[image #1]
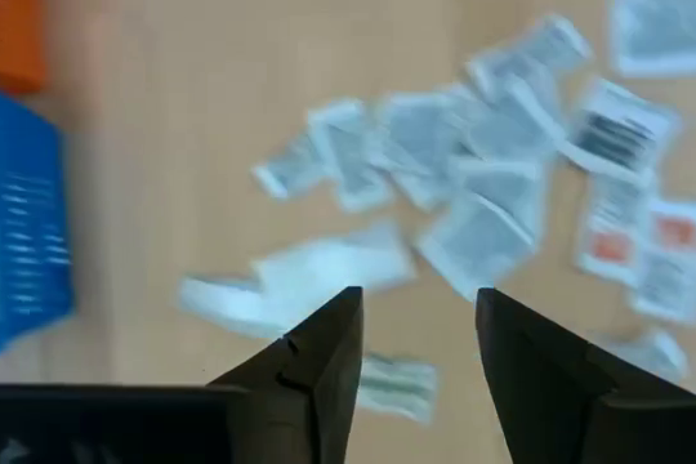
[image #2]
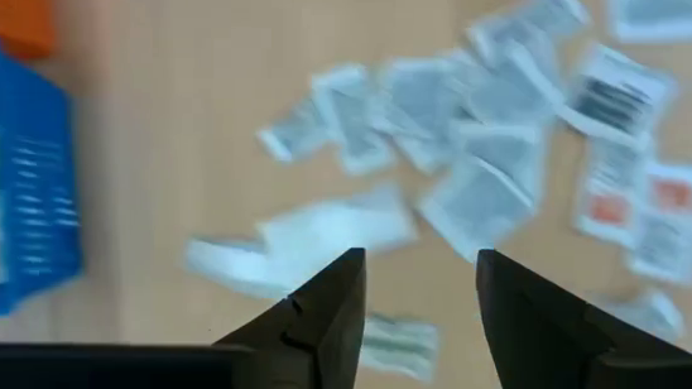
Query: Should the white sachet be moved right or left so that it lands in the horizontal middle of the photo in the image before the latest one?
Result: left
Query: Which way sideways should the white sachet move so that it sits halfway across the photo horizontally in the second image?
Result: left
